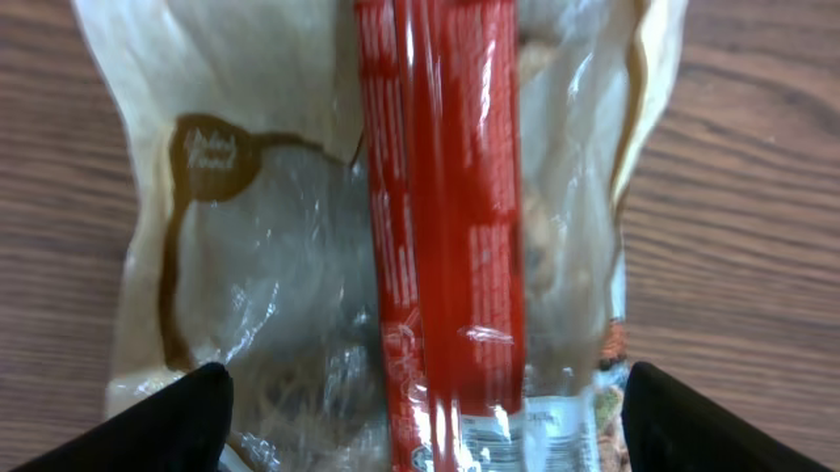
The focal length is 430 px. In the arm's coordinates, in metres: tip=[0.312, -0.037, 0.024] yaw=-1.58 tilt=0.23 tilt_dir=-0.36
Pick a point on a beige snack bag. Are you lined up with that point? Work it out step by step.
Beige snack bag: at (231, 74)
Spot straight below the gripper: (409, 324)
Error right in the picture ≈ -0.045 m
Error up in the picture ≈ 0.070 m
Picture right, in the arm's axes = (cos(yaw), sin(yaw)) = (cos(-1.58), sin(-1.58)) = (-0.009, -1.000)
Picture up, in the arm's axes = (-sin(yaw), cos(yaw)) = (1.000, -0.009)
Move = error right × picture right + error up × picture up = -0.045 × (-0.009, -1.000) + 0.070 × (1.000, -0.009) = (0.070, 0.044) m
Target = tip + move = (0.312, -0.037) + (0.070, 0.044) = (0.382, 0.007) m
Distance to move = √(0.070² + 0.044²) = 0.083 m
Lined up (within 0.02 m)? 0.083 ≥ 0.02, so no
